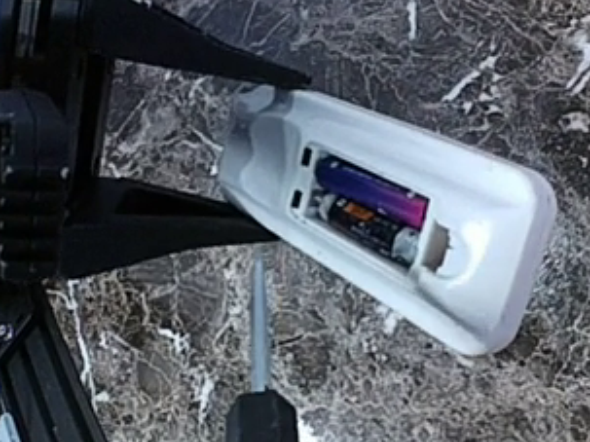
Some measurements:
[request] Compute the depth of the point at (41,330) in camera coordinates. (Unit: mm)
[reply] 496 millimetres
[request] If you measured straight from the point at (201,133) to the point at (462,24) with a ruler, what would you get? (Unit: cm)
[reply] 20.0 centimetres
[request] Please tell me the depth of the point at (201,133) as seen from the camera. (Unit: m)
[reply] 0.474 metres
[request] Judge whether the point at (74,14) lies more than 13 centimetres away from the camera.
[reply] yes
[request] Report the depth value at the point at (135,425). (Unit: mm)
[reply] 403 millimetres
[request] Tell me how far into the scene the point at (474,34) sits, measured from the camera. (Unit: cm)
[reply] 37.0 centimetres
